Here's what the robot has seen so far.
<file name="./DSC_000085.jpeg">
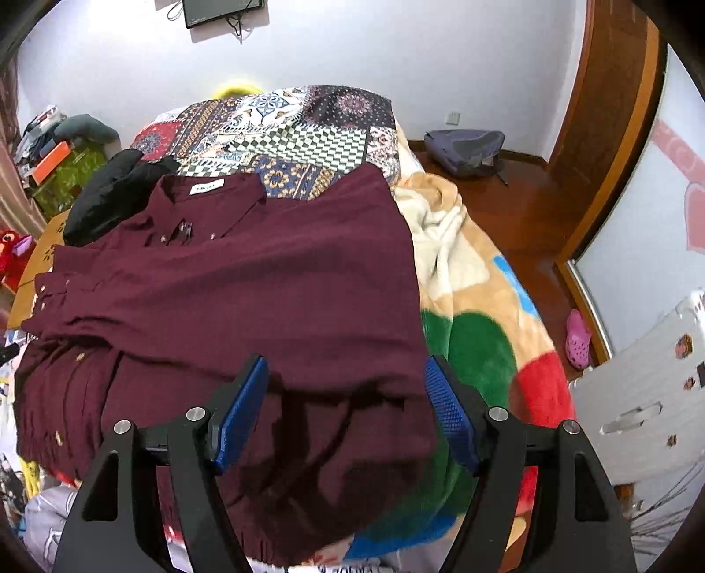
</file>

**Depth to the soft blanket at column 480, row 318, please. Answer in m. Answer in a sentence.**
The range from the camera to the soft blanket at column 480, row 318 is 0.223 m.

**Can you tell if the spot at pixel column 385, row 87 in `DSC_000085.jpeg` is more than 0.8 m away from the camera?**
yes

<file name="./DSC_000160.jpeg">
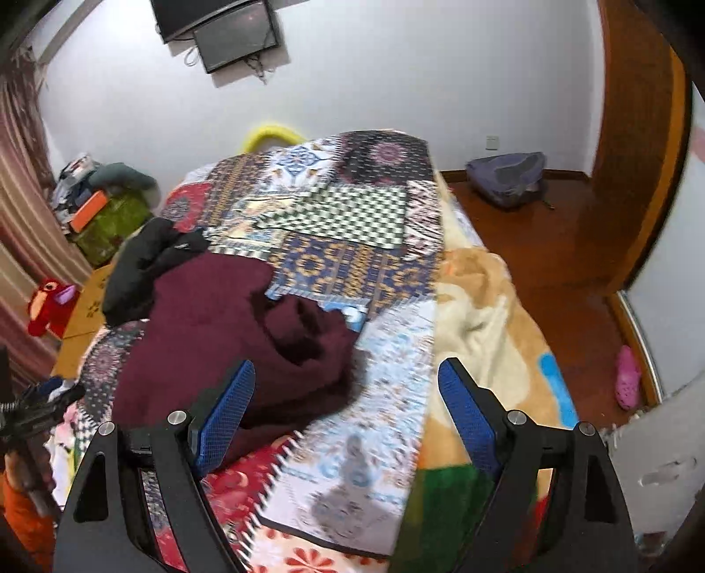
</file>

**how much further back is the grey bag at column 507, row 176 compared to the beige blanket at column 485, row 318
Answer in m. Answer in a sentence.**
How much farther the grey bag at column 507, row 176 is than the beige blanket at column 485, row 318 from the camera: 0.813 m.

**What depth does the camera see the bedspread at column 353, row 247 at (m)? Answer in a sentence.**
The bedspread at column 353, row 247 appears at a camera distance of 0.458 m.

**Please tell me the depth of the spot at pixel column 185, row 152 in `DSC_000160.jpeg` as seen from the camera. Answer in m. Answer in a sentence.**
Seen from the camera, the spot at pixel column 185, row 152 in `DSC_000160.jpeg` lies at a depth of 1.291 m.

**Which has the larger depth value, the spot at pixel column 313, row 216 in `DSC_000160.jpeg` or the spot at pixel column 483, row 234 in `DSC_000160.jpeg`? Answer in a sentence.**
Of the spot at pixel column 313, row 216 in `DSC_000160.jpeg` and the spot at pixel column 483, row 234 in `DSC_000160.jpeg`, the camera is farther from the spot at pixel column 483, row 234 in `DSC_000160.jpeg`.

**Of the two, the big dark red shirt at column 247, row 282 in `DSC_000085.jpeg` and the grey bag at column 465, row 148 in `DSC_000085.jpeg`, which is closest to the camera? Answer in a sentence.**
Of the grey bag at column 465, row 148 in `DSC_000085.jpeg` and the big dark red shirt at column 247, row 282 in `DSC_000085.jpeg`, the one nearer the lens is the big dark red shirt.

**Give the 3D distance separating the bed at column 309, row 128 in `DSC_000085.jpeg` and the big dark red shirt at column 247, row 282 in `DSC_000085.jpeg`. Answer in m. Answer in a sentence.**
From the bed at column 309, row 128 in `DSC_000085.jpeg` to the big dark red shirt at column 247, row 282 in `DSC_000085.jpeg` it is 0.541 m.

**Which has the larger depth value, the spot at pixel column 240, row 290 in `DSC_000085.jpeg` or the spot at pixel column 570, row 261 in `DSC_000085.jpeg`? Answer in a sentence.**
Seen from the camera, of the spot at pixel column 240, row 290 in `DSC_000085.jpeg` and the spot at pixel column 570, row 261 in `DSC_000085.jpeg` the further one is the spot at pixel column 570, row 261 in `DSC_000085.jpeg`.

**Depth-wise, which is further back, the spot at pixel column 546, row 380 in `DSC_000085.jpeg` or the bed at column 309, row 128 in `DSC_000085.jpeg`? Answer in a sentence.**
Of the spot at pixel column 546, row 380 in `DSC_000085.jpeg` and the bed at column 309, row 128 in `DSC_000085.jpeg`, the one with the larger depth is the bed at column 309, row 128 in `DSC_000085.jpeg`.

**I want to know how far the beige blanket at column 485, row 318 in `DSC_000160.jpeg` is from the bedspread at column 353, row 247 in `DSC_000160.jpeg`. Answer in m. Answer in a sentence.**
distance from the beige blanket at column 485, row 318 in `DSC_000160.jpeg` to the bedspread at column 353, row 247 in `DSC_000160.jpeg` is roughly 0.250 m

